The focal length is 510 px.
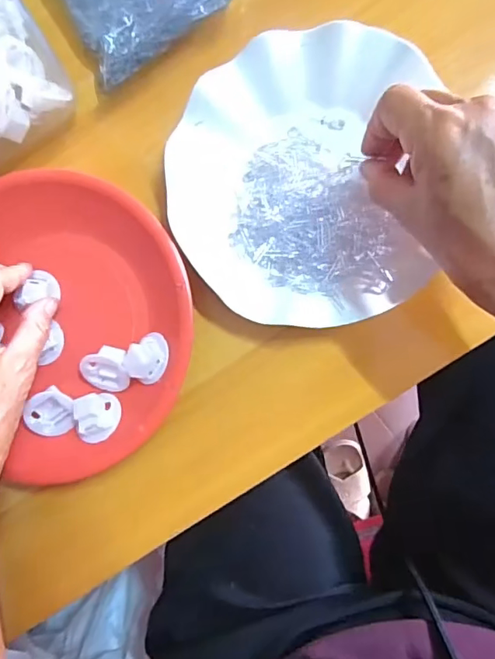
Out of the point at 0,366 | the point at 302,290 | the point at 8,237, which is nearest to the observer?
the point at 0,366

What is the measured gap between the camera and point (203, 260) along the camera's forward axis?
32.3cm

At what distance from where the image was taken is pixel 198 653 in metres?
0.402

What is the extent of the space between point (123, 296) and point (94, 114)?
5.27 inches

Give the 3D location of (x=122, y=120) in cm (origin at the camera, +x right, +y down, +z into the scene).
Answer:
(-9.0, -15.2, 37.0)

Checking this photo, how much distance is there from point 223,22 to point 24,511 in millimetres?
369

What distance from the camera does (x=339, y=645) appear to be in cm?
35.7

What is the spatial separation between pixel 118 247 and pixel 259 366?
0.398 feet

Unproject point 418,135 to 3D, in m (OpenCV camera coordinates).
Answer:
(0.078, -0.089, 0.232)

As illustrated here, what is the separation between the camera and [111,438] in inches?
12.87

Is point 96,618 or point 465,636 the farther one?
point 96,618

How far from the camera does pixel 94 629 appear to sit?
0.587m

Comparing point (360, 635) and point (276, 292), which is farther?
point (360, 635)

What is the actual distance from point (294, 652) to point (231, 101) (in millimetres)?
374

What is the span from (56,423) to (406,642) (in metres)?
0.273

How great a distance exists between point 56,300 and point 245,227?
0.135 metres

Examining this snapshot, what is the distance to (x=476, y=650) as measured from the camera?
12.75 inches

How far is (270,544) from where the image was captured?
1.334 feet

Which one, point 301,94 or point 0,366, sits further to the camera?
point 301,94

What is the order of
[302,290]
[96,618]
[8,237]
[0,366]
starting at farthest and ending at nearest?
[96,618]
[8,237]
[302,290]
[0,366]

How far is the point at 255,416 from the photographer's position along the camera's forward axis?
340 millimetres

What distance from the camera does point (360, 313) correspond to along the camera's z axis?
0.304 m

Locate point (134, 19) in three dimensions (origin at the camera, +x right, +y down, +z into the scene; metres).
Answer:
(-0.074, -0.206, 0.335)
